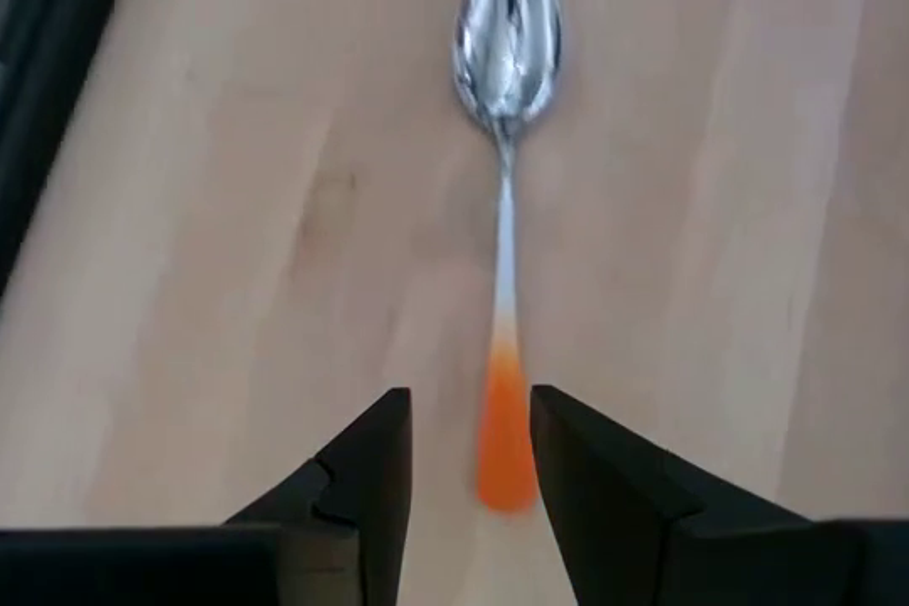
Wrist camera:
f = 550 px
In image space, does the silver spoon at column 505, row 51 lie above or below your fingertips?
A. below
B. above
B.
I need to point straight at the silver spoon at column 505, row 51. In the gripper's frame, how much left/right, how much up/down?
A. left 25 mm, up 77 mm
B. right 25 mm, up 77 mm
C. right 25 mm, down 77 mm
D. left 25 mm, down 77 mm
B.
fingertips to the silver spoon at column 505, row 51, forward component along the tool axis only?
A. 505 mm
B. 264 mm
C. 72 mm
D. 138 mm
D.
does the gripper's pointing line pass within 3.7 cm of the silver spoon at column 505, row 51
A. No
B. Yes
A.
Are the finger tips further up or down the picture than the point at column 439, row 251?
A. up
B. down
B.
